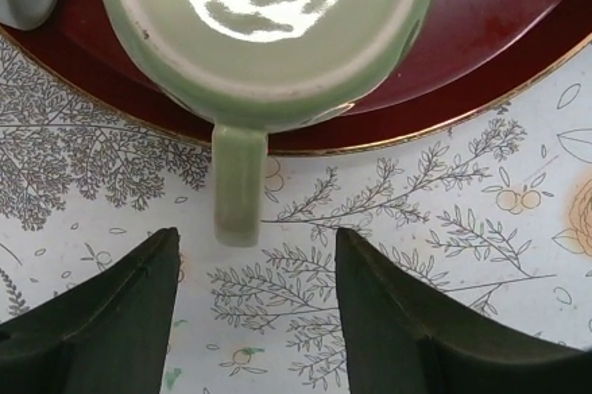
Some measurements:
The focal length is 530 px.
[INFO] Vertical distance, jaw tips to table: 3 inches.
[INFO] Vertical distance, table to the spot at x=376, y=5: 4 inches.
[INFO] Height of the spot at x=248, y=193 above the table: 3 inches.
